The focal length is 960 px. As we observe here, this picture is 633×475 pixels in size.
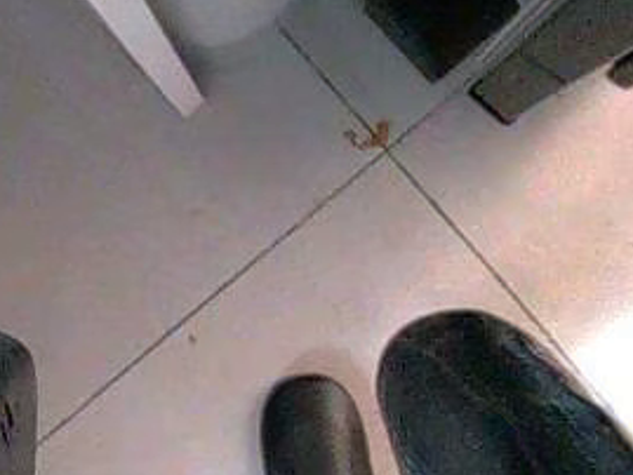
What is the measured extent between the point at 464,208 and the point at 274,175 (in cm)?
12.8

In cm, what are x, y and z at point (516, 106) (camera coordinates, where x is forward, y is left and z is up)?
(62.8, -12.1, 8.0)

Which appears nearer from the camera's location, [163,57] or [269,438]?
[163,57]

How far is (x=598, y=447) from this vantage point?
2.96 inches

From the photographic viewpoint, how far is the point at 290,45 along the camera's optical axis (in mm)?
663

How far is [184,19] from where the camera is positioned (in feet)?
1.708

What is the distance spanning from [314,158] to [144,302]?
0.493ft

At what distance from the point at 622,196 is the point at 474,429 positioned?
612 millimetres

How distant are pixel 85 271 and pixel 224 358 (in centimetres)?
11.2

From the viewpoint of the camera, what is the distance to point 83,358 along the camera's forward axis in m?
0.638

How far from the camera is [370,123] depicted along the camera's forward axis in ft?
2.176

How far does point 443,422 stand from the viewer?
9.0cm

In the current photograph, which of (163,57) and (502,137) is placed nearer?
(163,57)

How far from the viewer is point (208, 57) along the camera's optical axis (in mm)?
653

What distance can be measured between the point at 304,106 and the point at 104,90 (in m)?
0.137

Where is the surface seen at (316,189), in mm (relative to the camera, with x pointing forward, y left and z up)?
(659, 2, 32)

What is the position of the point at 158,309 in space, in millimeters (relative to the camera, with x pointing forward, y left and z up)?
(645, 108, -49)

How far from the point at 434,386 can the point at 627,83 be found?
51.0 cm

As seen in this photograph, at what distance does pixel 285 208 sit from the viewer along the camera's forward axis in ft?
2.154

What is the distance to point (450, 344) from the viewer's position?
95 millimetres

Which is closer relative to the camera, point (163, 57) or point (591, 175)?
point (163, 57)
